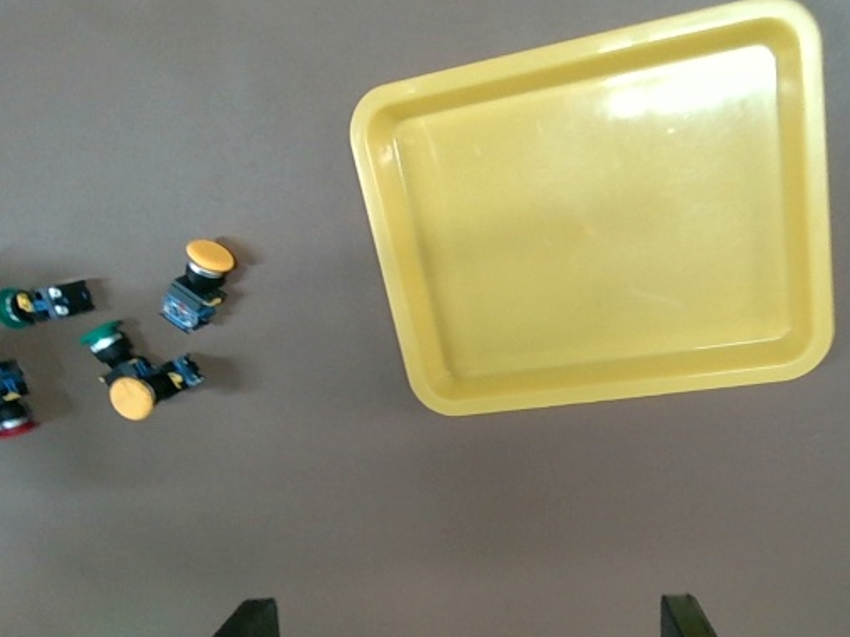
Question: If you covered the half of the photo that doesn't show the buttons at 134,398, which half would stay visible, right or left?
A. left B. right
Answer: A

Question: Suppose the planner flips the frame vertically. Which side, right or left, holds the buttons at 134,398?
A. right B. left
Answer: B

